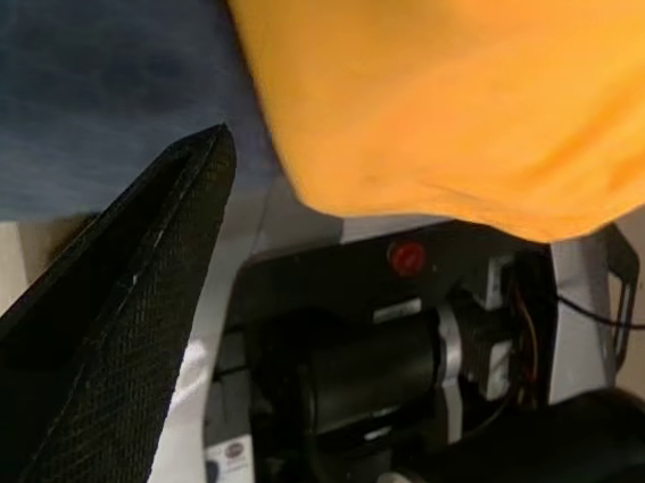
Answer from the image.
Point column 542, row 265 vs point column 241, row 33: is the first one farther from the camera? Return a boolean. True
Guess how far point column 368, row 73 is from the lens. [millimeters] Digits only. 136
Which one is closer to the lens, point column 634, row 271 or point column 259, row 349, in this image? point column 259, row 349
